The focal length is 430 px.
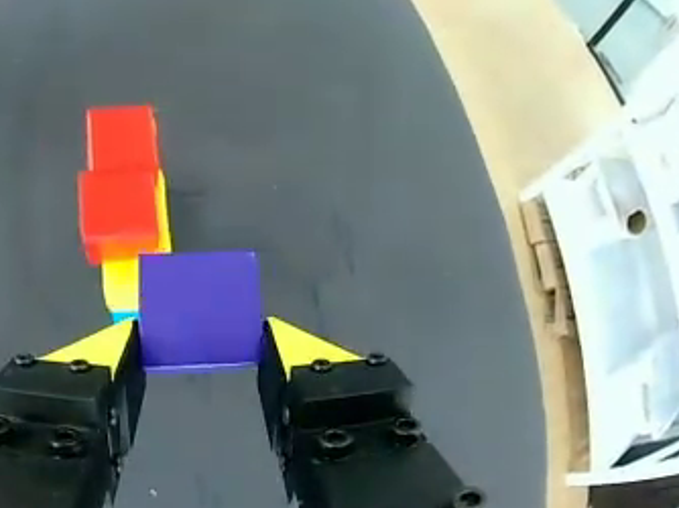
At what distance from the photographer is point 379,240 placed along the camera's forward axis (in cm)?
33.7

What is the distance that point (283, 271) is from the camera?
0.29 metres

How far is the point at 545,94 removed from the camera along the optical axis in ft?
6.89

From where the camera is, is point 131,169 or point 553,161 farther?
point 553,161

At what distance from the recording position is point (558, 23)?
2692 mm

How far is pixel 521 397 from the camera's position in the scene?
0.35 meters

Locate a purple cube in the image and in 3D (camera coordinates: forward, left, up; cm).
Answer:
(198, 307), at (9.3, 3.1, -1.3)

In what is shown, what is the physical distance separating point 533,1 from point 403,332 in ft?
11.08

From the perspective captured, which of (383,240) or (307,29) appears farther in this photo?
(307,29)

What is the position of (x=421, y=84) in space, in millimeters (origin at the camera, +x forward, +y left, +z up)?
(429, -95, 173)

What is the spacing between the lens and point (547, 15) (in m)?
2.67

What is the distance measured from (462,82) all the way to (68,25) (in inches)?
70.79

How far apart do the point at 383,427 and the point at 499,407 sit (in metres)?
0.30

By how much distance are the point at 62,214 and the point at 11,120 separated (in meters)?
0.09

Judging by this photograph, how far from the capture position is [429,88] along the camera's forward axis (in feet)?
1.42

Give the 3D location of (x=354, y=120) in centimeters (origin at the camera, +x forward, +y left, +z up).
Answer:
(37.0, -1.6, 11.6)

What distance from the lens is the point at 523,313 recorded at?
14.90 inches

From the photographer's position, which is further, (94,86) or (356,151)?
(356,151)
